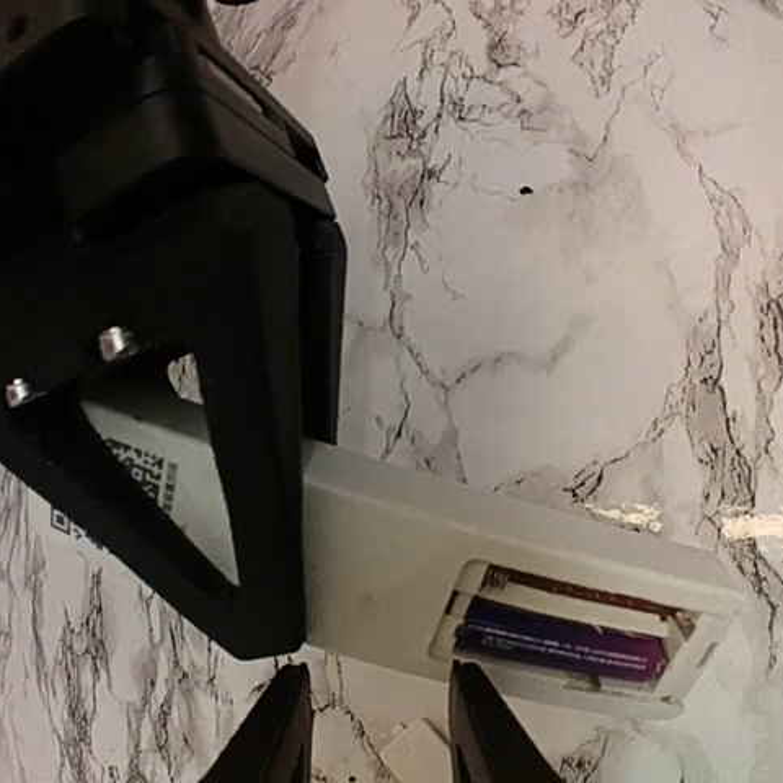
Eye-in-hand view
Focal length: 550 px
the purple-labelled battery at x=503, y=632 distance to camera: 0.094 metres
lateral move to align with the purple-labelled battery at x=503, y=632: right by 0.023 metres
